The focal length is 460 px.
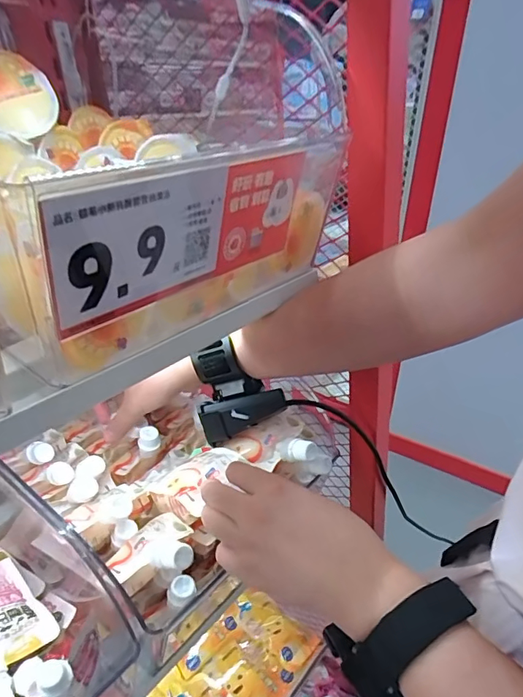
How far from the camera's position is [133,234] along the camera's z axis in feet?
0.716

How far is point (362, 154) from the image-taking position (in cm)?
35.6

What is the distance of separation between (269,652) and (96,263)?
0.563 m

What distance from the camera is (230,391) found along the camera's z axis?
15.20 inches

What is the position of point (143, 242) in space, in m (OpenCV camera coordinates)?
(-0.053, -0.043, 0.225)

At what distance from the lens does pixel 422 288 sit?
0.304 metres

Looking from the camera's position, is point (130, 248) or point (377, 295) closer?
point (130, 248)

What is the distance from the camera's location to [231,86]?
41.2 cm

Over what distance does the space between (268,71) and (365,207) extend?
144mm

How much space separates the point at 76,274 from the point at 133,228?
32mm

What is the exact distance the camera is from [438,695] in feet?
0.575

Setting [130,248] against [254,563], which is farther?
[254,563]

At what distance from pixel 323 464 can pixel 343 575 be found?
0.496 ft

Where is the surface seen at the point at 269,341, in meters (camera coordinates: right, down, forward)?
(0.006, 0.000, 0.345)

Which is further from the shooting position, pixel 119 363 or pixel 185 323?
pixel 185 323

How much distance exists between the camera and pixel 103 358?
243 mm

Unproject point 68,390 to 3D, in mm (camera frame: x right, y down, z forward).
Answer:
(-95, 24, 230)

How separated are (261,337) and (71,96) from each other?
13.64 inches

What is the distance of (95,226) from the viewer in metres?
0.200

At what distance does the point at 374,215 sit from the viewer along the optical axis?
0.375m

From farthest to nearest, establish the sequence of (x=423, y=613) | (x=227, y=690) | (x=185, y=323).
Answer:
(x=227, y=690) > (x=185, y=323) > (x=423, y=613)

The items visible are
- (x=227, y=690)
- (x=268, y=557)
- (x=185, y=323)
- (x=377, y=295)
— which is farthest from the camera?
(x=227, y=690)

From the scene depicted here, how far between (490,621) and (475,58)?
1.550 metres
